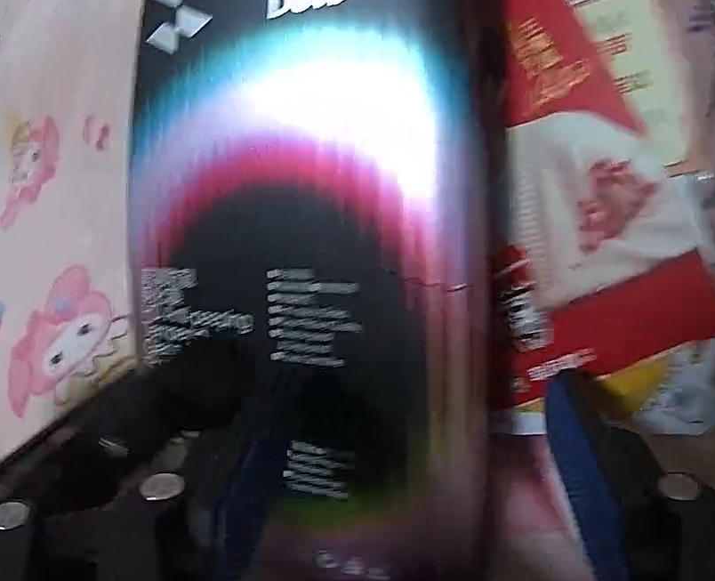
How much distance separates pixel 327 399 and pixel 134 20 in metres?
0.226

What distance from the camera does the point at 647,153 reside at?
9.6 cm

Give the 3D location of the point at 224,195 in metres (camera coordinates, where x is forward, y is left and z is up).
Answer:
(0.134, 0.034, 0.023)

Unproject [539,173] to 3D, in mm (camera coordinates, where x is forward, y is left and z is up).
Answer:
(113, -40, 25)

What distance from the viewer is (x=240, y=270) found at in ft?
0.436

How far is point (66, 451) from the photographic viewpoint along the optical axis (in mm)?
99

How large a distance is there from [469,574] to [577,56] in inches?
4.85

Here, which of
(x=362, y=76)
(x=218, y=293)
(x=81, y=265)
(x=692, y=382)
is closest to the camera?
(x=692, y=382)

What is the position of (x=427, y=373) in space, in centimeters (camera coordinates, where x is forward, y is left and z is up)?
(11.5, -1.5, -1.8)

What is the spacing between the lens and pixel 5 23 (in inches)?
15.32

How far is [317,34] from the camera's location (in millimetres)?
119

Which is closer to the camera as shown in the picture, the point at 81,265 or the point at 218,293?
the point at 218,293

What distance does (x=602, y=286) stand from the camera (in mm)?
106

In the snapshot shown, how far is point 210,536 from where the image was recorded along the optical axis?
2.86 inches

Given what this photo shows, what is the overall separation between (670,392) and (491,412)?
41 millimetres

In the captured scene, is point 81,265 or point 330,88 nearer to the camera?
point 330,88

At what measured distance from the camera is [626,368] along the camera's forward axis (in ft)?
0.339

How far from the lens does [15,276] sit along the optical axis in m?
0.286

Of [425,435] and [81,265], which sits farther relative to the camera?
[81,265]

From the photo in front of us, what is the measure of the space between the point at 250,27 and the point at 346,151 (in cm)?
4.5

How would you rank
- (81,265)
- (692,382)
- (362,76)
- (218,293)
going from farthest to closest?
(81,265) > (218,293) > (362,76) > (692,382)

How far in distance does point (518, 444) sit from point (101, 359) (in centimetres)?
18.0
